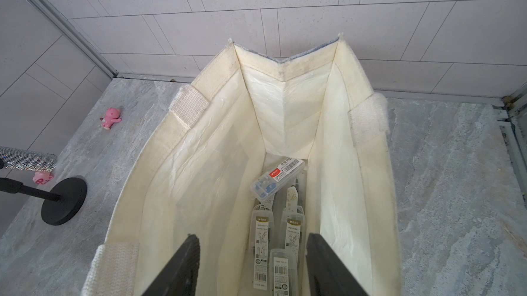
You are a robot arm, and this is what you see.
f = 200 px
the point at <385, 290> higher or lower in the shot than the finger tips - Lower.
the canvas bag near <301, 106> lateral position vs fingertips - 7 cm right.
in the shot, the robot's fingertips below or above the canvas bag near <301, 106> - Below.
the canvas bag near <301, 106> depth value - 29 cm.
